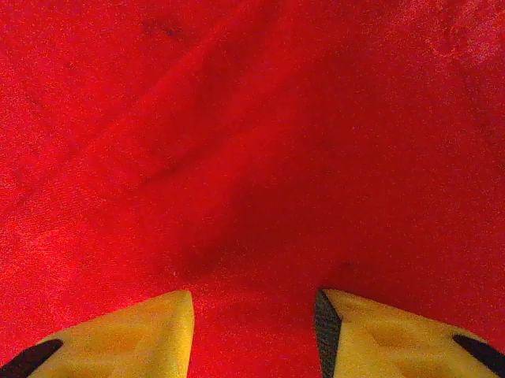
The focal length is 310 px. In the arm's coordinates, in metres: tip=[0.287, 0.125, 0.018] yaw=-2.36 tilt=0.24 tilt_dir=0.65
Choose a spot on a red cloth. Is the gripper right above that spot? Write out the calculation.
Red cloth: at (253, 153)
Where the gripper would land: (258, 291)
Gap right in the picture: about -0.001 m
Gap up in the picture: about 0.045 m
Picture right, in the arm's axes = (cos(yaw), sin(yaw)) = (cos(-2.36), sin(-2.36)) = (-0.710, -0.704)
Picture up, in the arm's axes = (-sin(yaw), cos(yaw)) = (0.704, -0.710)
Move = gap right * picture right + gap up * picture up = -0.001 * (-0.710, -0.704) + 0.045 * (0.704, -0.710) = (0.032, -0.031) m
New position = tip + move = (0.287, 0.125) + (0.032, -0.031) = (0.319, 0.094) m
Distance to move = sqrt(0.032^2 + (-0.031)^2) = 0.045 m
Lined up (within 0.02 m)? 0.045 >= 0.02, so no
